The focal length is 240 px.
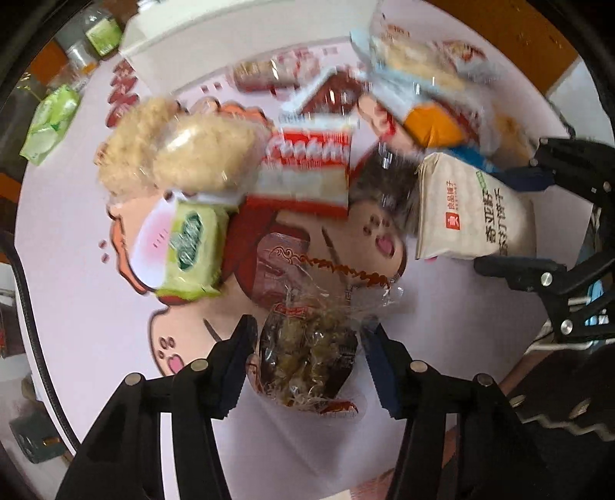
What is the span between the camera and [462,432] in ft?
0.152

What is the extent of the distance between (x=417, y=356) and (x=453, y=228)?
0.310 feet

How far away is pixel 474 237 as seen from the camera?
103 mm

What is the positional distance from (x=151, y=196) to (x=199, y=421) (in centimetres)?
18.1

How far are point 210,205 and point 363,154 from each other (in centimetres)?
12.1

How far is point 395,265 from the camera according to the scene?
15.5 cm

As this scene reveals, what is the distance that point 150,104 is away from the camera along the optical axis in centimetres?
14.4

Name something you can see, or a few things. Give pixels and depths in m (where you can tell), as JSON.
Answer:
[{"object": "round pink table", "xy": [69, 215]}, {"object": "green pack", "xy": [190, 250], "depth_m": 0.138}]

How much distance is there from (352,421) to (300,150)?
191 millimetres

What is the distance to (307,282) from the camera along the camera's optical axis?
0.152 meters

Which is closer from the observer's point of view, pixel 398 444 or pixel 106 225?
pixel 398 444

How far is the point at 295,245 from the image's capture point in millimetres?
157

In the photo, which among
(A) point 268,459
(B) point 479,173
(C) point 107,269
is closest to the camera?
(B) point 479,173

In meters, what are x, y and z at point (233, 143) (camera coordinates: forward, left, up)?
(0.141, 0.049, 0.079)

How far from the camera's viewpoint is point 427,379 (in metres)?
0.062

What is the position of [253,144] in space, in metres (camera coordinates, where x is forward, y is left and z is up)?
(0.147, 0.036, 0.080)

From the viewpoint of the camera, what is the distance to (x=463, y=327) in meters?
0.148

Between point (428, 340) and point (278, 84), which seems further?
point (278, 84)
